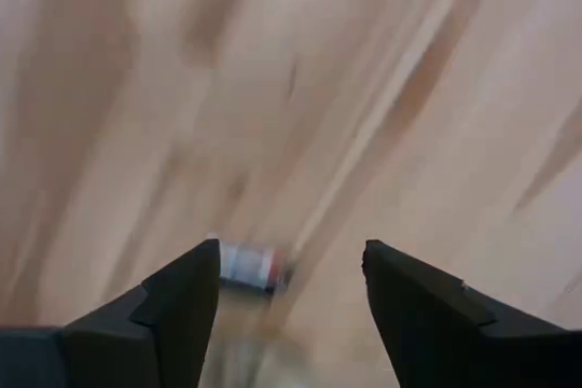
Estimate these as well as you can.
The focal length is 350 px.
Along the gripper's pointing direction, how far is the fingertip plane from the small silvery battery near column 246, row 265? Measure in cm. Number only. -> 8.9
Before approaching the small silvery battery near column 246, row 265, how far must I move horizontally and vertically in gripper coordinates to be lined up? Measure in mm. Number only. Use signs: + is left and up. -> (21, -56)
